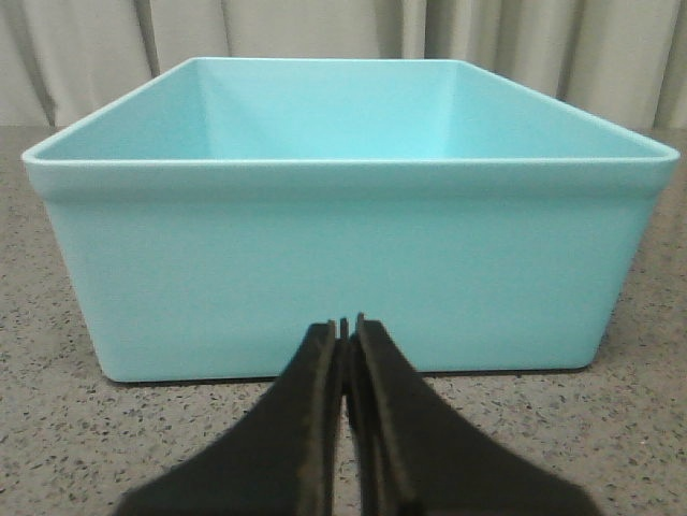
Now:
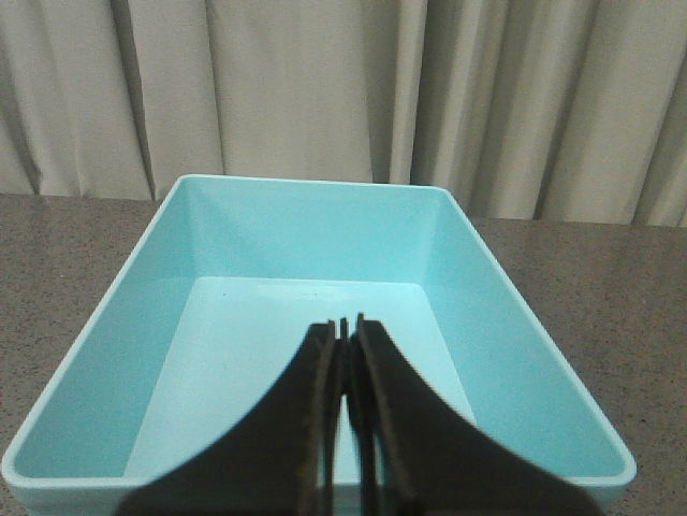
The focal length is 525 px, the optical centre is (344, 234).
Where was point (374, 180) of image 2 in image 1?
hidden
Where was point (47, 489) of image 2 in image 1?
[62, 170]
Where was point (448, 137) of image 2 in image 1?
[459, 41]
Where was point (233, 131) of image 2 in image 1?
[242, 49]
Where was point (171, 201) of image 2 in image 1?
[181, 68]
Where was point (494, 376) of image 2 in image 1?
hidden
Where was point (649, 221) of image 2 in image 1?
[672, 123]
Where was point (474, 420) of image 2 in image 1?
[501, 248]
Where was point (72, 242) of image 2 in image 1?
hidden
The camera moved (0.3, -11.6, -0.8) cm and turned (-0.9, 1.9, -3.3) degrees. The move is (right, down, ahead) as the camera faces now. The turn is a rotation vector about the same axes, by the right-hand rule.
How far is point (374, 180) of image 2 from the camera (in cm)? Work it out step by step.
Same point in image 1: hidden, so can't triangulate
Estimated depth ≈ 68.2 cm
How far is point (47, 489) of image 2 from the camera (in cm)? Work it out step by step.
Same point in image 1: (62, 170)
Lens distortion: small
Corrected for the turn = (62, 170) rotated by (0.9, -1.9, 3.3) degrees = (43, 143)
Shift in y = 143 - 489 = -346 px
Pixels from centre = 143 - 234 = -91 px
Depth = (focal length · move down - pixels from centre · move ahead) / shift = (525 · (-11.6) - (-91) · (-0.8)) / (-346) = (-6090 - 72.8) / (-346) = -6162.8 / (-346) = 17.8 cm
